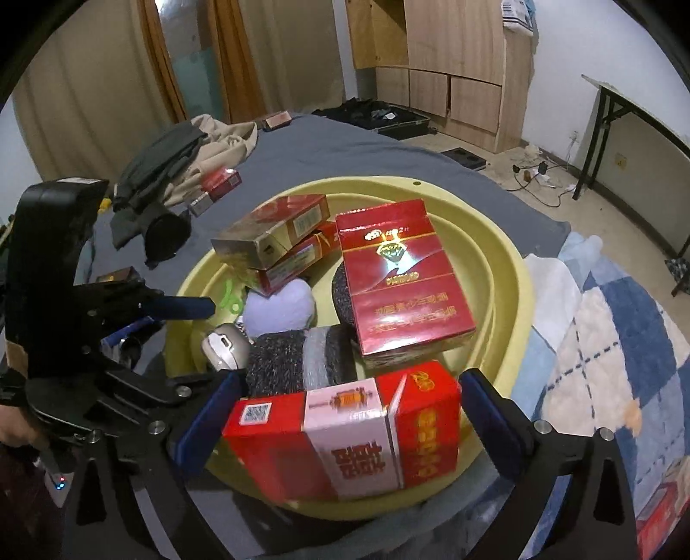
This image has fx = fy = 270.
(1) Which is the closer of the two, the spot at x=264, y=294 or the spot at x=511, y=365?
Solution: the spot at x=511, y=365
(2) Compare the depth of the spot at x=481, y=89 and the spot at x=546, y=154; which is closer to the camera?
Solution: the spot at x=481, y=89
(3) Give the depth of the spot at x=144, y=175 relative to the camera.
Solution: approx. 350 mm
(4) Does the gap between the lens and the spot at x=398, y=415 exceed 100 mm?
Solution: no
